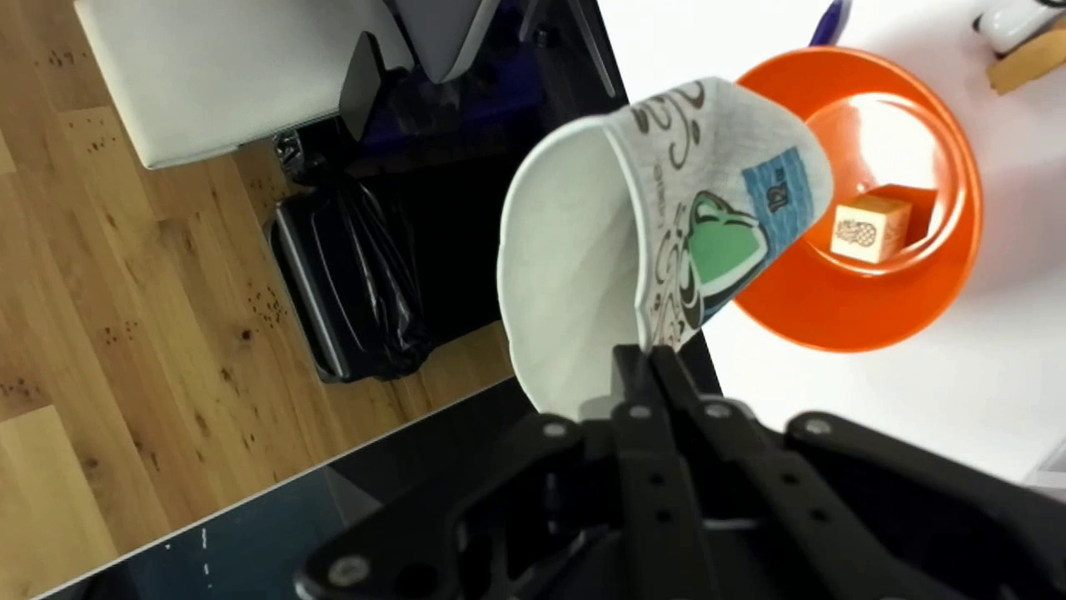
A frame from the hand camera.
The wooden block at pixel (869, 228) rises 3.5 centimeters from the work surface.
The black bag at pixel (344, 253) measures 30.8 centimeters across.
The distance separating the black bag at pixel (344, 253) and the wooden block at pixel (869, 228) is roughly 127.0 centimeters.
